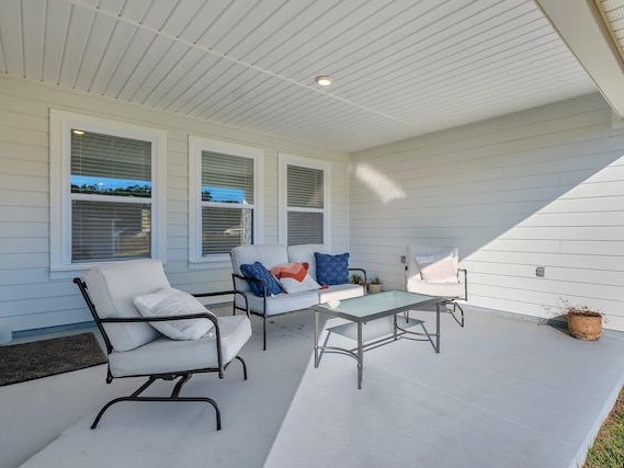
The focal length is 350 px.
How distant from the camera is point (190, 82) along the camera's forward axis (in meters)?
3.70

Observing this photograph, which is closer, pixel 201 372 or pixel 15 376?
pixel 201 372

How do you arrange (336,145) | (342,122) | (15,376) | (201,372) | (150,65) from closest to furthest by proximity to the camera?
1. (201,372)
2. (15,376)
3. (150,65)
4. (342,122)
5. (336,145)

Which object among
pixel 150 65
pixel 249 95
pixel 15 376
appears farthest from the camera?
pixel 249 95

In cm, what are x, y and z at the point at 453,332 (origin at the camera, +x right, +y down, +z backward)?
(157, 109, -381)

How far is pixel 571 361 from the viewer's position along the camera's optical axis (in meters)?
2.96

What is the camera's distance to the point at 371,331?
3.66m

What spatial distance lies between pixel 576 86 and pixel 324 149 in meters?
3.80

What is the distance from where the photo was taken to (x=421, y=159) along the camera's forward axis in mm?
5423

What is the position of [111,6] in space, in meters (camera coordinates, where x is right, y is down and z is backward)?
(-1.37, -1.56, -2.45)

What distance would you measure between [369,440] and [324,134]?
451cm

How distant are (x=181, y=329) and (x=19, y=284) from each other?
267cm

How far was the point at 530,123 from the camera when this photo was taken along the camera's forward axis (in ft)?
13.8

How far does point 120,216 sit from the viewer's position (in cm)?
432

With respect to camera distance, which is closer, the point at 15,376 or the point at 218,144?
the point at 15,376

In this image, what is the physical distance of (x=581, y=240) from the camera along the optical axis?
3.79 metres

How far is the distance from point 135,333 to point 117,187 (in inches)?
106

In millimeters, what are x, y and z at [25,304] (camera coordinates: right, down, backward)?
(-2989, 734, -3786)

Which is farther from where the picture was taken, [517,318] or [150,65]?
[517,318]

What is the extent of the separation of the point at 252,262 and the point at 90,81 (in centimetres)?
252

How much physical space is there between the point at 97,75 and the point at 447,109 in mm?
3886

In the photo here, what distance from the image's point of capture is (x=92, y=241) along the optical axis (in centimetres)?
416

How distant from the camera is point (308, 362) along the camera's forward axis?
3021mm
